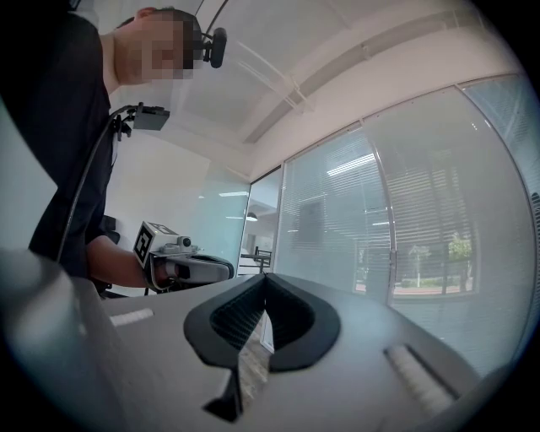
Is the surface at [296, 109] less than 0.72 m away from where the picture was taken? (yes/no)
no
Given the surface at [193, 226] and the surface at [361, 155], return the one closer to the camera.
the surface at [361, 155]
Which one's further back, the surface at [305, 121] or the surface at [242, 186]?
the surface at [242, 186]
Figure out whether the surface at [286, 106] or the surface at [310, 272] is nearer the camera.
the surface at [310, 272]
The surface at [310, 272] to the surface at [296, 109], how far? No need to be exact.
2.1 m
